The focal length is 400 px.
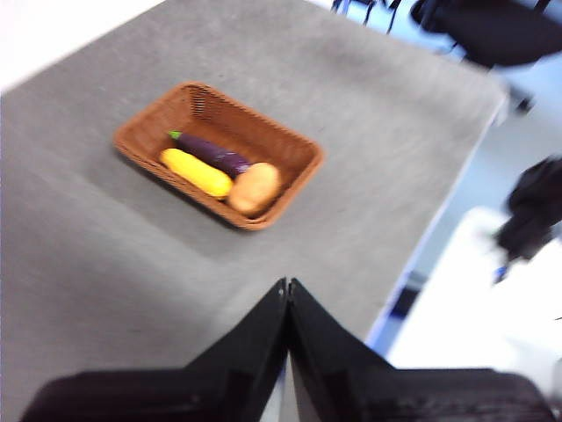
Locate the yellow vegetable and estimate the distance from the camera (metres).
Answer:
(196, 172), 0.601 metres

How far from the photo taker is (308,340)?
0.090 meters

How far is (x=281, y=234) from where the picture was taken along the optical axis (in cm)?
61.1

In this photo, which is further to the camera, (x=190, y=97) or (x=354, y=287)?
(x=190, y=97)

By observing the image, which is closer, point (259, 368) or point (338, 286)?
point (259, 368)

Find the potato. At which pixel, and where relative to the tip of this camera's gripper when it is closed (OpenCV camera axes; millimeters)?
(255, 189), offset (-46, -59, 446)

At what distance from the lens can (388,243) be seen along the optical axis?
61.3 cm

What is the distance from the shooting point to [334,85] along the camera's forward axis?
82.3cm

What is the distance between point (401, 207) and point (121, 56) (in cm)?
64.8

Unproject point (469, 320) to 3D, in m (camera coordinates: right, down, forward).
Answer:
(0.248, 0.149, 0.548)

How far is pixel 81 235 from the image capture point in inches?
23.37

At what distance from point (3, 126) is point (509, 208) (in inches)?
32.98

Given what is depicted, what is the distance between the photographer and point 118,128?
72.1 cm

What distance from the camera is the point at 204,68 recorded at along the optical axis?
832 mm

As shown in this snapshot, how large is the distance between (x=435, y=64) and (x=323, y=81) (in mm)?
261

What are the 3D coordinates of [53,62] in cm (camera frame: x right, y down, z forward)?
(-47.3, -30.0, 80.7)

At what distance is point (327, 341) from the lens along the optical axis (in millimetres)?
88

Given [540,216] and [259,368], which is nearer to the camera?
[259,368]

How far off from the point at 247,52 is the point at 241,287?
553 millimetres
